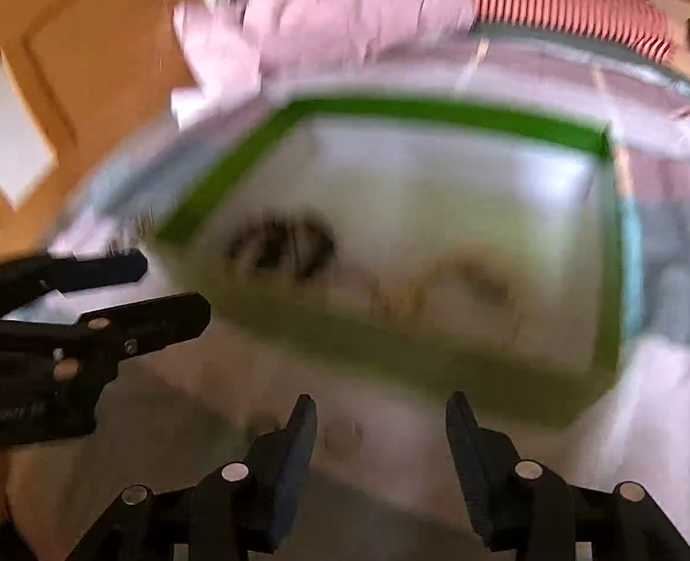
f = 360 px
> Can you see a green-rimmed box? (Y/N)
Y.
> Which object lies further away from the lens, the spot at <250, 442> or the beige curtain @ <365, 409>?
Beige curtain not visible.
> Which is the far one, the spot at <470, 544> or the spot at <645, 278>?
The spot at <645, 278>.
